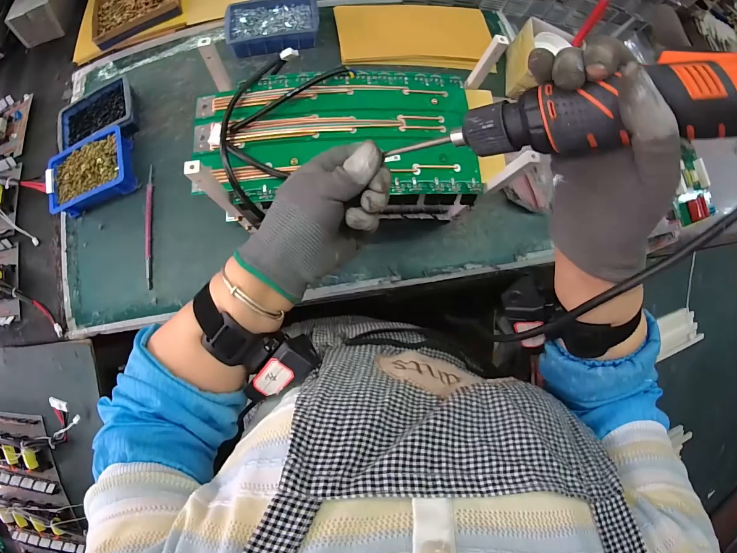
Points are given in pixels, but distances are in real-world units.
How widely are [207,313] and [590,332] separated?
0.29 metres

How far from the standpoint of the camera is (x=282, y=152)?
0.35m

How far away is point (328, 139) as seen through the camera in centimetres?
35.6

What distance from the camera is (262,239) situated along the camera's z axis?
27.4cm

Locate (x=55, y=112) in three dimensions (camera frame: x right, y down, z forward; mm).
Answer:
(-585, -319, 484)

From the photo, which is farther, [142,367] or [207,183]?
[207,183]

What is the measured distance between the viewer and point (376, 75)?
0.36 m

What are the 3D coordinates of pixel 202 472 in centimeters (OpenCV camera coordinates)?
(-12.9, 15.6, 25.0)

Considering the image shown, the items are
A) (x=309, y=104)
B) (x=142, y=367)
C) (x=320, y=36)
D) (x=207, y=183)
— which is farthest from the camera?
(x=320, y=36)

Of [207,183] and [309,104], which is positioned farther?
[309,104]

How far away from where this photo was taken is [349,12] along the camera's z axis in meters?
0.51

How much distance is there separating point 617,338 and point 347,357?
216 millimetres

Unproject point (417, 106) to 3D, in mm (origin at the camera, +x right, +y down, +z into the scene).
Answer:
(53, -176, 365)

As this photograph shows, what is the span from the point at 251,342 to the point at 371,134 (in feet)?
0.75

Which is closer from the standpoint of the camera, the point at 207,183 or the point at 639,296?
the point at 639,296

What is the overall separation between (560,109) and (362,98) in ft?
0.80

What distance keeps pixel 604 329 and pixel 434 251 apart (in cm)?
31.4

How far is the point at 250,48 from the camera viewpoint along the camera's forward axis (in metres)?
0.49

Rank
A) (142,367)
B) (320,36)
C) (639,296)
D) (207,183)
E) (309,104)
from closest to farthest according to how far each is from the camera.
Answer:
(639,296)
(142,367)
(207,183)
(309,104)
(320,36)

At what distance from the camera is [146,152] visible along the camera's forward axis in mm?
493

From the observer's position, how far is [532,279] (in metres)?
0.28

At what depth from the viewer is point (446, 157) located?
36.5 centimetres

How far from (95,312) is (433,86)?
559 millimetres
